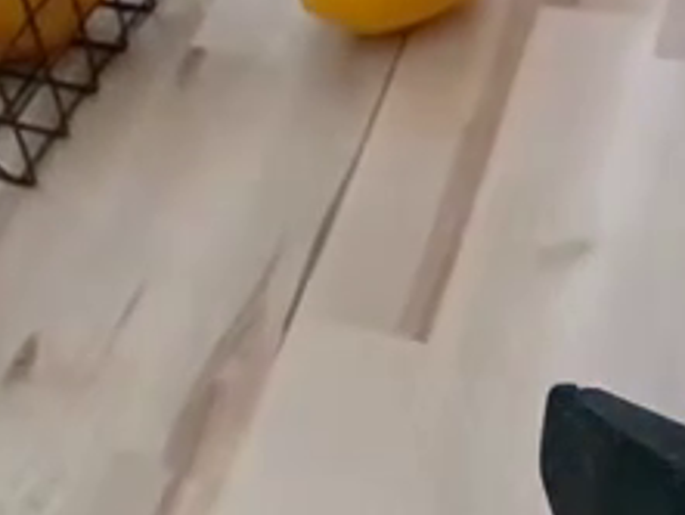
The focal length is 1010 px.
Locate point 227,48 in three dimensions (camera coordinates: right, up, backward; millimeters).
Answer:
(-48, 86, -410)

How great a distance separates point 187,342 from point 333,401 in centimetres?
5.3

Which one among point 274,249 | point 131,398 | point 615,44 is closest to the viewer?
point 131,398

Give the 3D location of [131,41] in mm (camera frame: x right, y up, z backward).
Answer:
(-90, 92, -418)

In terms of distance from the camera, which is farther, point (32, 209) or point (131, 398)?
point (32, 209)

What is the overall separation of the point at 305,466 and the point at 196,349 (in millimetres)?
55

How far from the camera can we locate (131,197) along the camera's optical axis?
36.8 cm

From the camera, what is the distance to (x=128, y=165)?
1.240ft

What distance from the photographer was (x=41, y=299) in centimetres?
34.5

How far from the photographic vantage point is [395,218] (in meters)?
0.350

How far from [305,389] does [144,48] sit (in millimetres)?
179

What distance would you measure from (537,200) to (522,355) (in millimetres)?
60

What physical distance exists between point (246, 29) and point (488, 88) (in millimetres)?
103

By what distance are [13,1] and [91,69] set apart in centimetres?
4.5

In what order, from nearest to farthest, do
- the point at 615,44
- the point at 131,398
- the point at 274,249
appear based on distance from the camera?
the point at 131,398
the point at 274,249
the point at 615,44

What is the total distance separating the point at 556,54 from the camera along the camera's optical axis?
38.6cm

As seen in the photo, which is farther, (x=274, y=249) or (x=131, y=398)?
(x=274, y=249)

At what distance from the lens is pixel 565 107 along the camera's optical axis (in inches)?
14.59

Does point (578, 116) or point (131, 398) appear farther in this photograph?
point (578, 116)

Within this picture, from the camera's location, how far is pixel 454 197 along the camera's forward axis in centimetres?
35.3

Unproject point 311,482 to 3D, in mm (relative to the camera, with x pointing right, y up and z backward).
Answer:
(-10, -66, -297)

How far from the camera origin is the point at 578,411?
105 mm

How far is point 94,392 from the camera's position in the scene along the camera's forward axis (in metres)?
0.321
